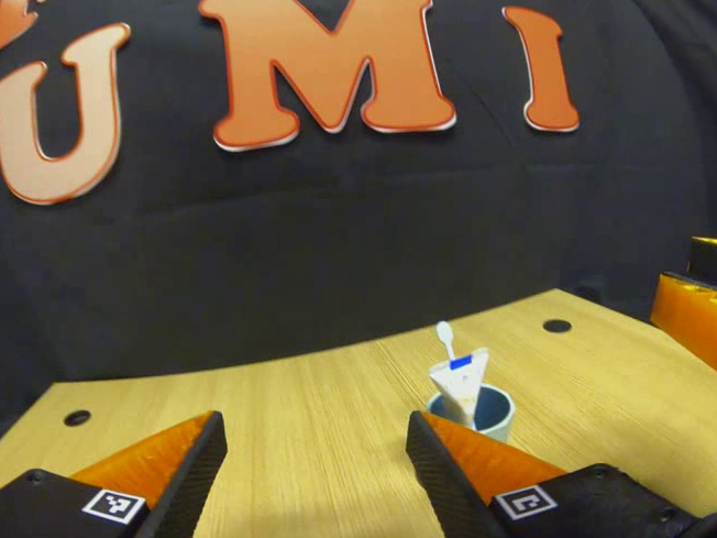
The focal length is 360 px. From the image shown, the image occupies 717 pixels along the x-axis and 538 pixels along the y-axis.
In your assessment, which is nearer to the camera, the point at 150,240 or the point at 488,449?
the point at 488,449

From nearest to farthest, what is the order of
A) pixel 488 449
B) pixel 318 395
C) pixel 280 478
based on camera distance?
1. pixel 488 449
2. pixel 280 478
3. pixel 318 395

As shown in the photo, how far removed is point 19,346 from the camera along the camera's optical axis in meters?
0.40

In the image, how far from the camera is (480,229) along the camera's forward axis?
626mm

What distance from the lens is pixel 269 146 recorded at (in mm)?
456

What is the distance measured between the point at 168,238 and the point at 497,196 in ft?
1.89

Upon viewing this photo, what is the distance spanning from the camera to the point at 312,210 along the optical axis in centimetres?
50.4

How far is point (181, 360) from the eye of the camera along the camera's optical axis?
1.712 ft

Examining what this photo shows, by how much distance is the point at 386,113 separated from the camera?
48.6cm

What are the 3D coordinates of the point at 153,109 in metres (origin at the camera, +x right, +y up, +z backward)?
(-0.277, 0.257, -0.382)

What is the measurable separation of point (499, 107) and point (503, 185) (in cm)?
17.0

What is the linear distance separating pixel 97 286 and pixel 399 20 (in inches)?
26.92

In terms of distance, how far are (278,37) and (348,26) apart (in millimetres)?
109

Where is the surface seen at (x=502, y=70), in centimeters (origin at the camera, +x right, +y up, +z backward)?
(28.7, 41.8, -52.7)

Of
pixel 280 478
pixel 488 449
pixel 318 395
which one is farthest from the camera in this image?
pixel 318 395

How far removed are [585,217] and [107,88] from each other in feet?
3.05

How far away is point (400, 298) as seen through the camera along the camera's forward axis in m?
0.61

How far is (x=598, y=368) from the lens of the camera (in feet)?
1.42

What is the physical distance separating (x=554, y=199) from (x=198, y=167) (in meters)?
0.67

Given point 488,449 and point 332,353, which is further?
point 332,353

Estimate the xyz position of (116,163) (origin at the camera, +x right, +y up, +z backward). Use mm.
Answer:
(-336, 173, -389)

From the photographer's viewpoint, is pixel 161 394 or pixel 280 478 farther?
pixel 161 394

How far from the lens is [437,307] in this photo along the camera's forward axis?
0.65m
